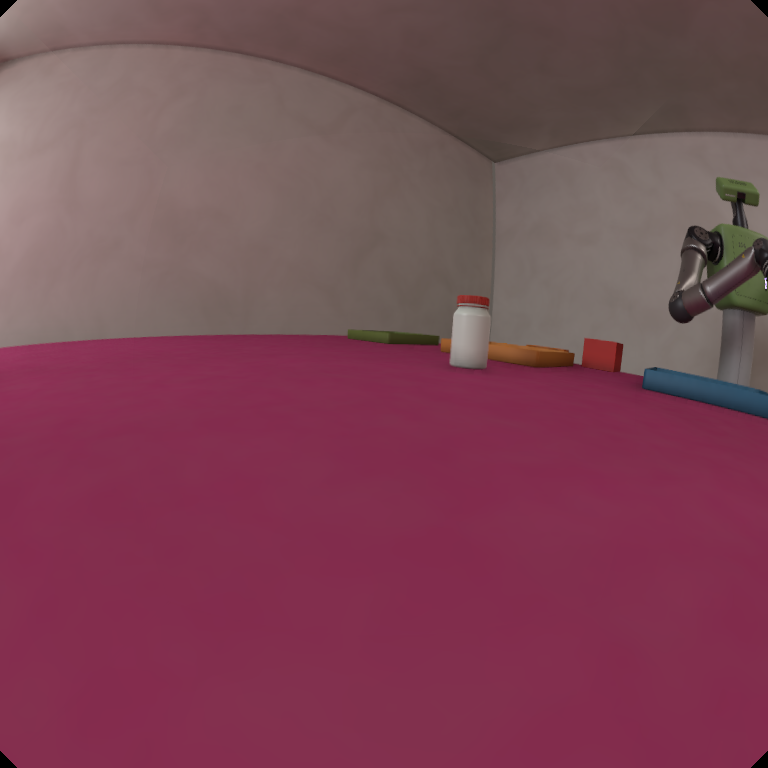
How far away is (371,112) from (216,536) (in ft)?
8.519

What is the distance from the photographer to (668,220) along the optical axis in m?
1.424

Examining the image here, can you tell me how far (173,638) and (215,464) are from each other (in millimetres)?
96

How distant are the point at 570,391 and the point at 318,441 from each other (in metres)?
0.370

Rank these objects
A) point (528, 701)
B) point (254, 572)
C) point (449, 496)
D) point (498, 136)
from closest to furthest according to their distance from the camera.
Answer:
point (528, 701)
point (254, 572)
point (449, 496)
point (498, 136)

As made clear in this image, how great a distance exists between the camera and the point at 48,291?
0.907m

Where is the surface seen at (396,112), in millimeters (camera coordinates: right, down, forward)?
(96, -2085, 1839)

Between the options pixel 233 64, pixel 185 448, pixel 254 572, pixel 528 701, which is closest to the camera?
pixel 528 701

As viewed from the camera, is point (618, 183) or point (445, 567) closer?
point (445, 567)

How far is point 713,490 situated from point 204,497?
0.254 metres

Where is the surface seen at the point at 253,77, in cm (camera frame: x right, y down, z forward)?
(-80.8, -189.7, 121.0)

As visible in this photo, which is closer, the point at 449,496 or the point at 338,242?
the point at 449,496

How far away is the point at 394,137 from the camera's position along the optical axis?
6.184 feet

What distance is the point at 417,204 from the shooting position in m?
2.126

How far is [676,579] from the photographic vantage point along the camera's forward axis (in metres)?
0.057

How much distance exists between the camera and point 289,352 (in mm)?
654

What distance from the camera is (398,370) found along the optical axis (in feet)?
1.573

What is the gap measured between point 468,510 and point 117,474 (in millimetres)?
151

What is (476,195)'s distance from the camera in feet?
8.133

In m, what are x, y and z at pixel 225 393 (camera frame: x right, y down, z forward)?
(-0.144, 0.009, 0.267)

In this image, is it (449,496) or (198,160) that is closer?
(449,496)

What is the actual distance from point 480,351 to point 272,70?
2255mm

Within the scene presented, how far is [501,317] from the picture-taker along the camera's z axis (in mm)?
2778
